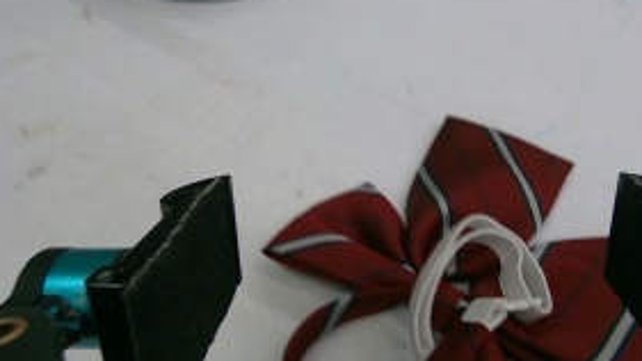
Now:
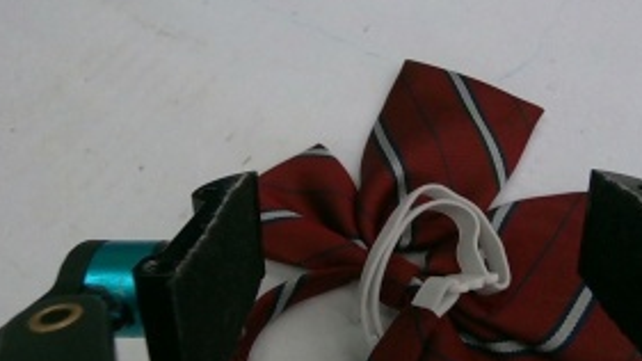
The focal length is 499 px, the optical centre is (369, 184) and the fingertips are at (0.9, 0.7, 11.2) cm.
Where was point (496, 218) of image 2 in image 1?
[535, 254]
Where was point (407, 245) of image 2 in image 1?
[453, 274]
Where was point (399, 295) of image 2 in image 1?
[446, 317]
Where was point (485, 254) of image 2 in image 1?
[527, 281]
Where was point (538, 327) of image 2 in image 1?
[578, 353]
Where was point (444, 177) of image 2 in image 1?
[485, 215]
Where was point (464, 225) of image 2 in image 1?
[507, 255]
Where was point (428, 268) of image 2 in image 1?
[472, 294]
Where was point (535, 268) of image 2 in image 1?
[574, 299]
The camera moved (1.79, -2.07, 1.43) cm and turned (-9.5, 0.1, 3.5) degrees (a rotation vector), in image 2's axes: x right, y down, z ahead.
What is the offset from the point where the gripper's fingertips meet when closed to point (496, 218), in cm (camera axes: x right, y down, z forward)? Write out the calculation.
Match in image 1: (535, 254)
Lens distortion: small
Without the rotation = (535, 254) rotated by (9.5, -0.1, -3.5) degrees = (534, 161)
Parallax in y = 161 - 218 = -57 px
Pixels from centre = 161 - 184 = -23 px
Depth = (focal length * move down - pixels from centre * move ahead) / parallax = (499 * (-2.07) - (-23) * 1.43) / (-57) = (-1032.93 - (-32.89)) / (-57) = -1000.04 / (-57) = 17.5 cm
Right of the camera = (x - centre x) * depth / focal length = (496 - 369) * 17.5 / 499 = 4.5 cm
Down from the camera = (y - centre y) * depth / focal length = (218 - 184) * 17.5 / 499 = 1.2 cm
Offset = (right, down, depth) - fingertips = (4.5, 1.2, 17.5) - (0.9, 0.7, 11.2) = (3.6, 0.5, 6.3) cm
Is that point where the fingertips would close? no
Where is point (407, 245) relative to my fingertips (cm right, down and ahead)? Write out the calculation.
Match in image 1: (453, 274)
Lens distortion: small
Without the rotation = (453, 274) rotated by (9.5, -0.1, -3.5) degrees = (454, 185)
Parallax in y = 185 - 245 = -60 px
Pixels from centre = 185 - 184 = 1 px
Depth = (focal length * move down - pixels from centre * move ahead) / parallax = (499 * (-2.07) - 1 * 1.43) / (-60) = (-1032.93 - 1.43) / (-60) = -1034.36 / (-60) = 17.2 cm
Right of the camera = (x - centre x) * depth / focal length = (407 - 369) * 17.2 / 499 = 1.3 cm
Down from the camera = (y - centre y) * depth / focal length = (245 - 184) * 17.2 / 499 = 2.1 cm
Offset = (right, down, depth) - fingertips = (1.3, 2.1, 17.2) - (0.9, 0.7, 11.2) = (0.4, 1.4, 6.0) cm
Is that point where the fingertips would close? no
